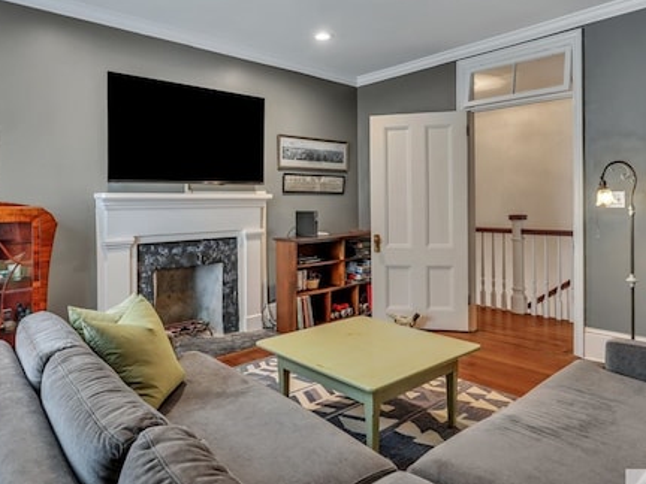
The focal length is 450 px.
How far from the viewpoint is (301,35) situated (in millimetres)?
3678

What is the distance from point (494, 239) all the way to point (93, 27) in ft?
15.1

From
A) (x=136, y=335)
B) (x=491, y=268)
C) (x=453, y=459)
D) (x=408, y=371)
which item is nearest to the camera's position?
(x=453, y=459)

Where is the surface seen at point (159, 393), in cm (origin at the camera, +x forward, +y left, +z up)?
(174, 64, -58)

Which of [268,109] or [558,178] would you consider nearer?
[268,109]

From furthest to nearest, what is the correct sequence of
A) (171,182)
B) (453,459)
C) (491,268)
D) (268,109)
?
(491,268)
(268,109)
(171,182)
(453,459)

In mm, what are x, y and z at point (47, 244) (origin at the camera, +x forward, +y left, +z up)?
(2687, 1708, -10)

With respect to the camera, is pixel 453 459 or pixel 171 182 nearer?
pixel 453 459

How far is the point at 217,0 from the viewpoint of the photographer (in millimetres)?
2987

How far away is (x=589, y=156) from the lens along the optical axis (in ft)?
11.5

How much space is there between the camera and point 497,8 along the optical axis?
3223 millimetres

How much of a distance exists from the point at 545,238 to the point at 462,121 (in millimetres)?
1757

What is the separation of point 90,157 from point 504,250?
14.5 feet

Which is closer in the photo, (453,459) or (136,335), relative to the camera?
(453,459)

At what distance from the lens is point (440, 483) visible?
4.59ft

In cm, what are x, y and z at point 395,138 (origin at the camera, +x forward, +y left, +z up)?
(431, -69, 102)

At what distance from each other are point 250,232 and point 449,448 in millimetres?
2855

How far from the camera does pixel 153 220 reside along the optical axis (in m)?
3.42

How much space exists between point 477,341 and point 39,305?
11.3 feet

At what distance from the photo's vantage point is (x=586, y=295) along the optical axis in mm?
3595

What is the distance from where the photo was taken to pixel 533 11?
3.30m

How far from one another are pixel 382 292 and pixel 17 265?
9.92 ft

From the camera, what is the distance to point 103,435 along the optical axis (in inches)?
37.5
